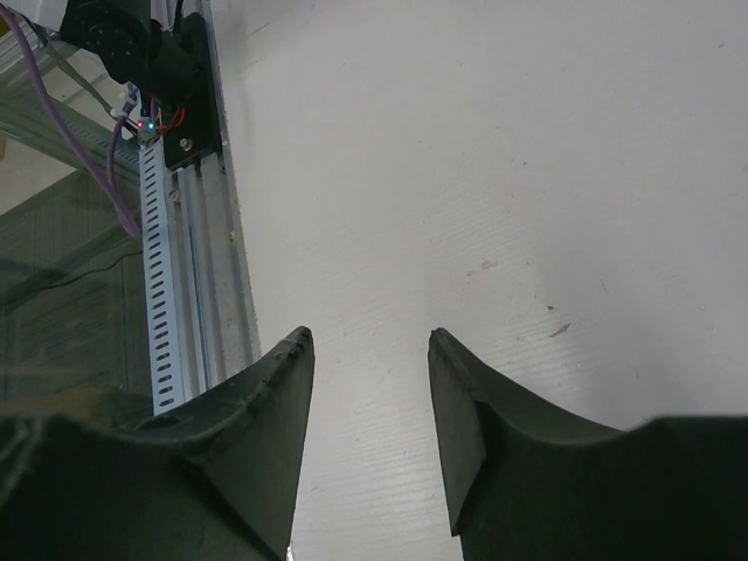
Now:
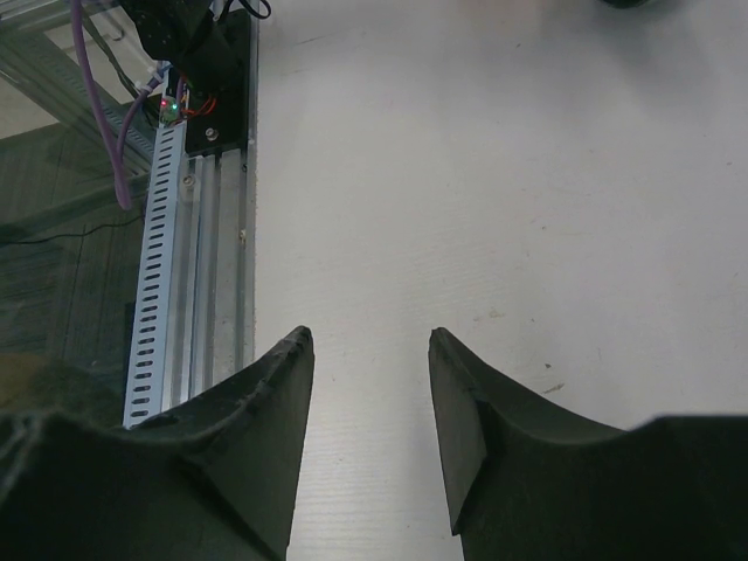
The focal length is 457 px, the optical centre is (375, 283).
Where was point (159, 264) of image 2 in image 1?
[162, 281]
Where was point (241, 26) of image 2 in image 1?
[196, 30]
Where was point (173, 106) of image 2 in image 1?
[149, 126]
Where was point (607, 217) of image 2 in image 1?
[592, 136]
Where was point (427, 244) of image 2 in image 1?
[408, 207]
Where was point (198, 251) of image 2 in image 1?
[194, 261]
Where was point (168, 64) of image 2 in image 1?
[136, 87]
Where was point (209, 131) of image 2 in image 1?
[183, 141]
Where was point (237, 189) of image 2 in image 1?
[220, 193]
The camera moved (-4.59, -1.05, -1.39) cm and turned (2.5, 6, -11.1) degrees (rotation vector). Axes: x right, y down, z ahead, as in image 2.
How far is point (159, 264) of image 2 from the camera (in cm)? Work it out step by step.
Same point in image 1: (162, 281)
Lens distortion: small
Without the rotation = (162, 281) rotated by (-2.5, -6, 11.1) degrees = (104, 253)
Disparity in x = 104 − 159 = -55 px
Pixels from centre = 104 − 375 = -271 px
Depth = (focal length × move right − pixels from centre × move ahead) / disparity = (457 × (-4.59) − (-271) × (-1.39)) / (-55) = (-2097.63 − 376.69) / (-55) = -2474.32 / (-55) = 45.0 cm
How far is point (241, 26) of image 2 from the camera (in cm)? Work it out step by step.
Same point in image 1: (196, 30)
Lens distortion: small
Without the rotation = (196, 30) rotated by (-2.5, -6, 11.1) degrees = (196, 11)
Disparity in x = 196 − 241 = -45 px
Pixels from centre = 196 − 375 = -179 px
Depth = (focal length × move right − pixels from centre × move ahead) / disparity = (457 × (-4.59) − (-179) × (-1.39)) / (-45) = (-2097.63 − 248.81) / (-45) = -2346.44 / (-45) = 52.1 cm
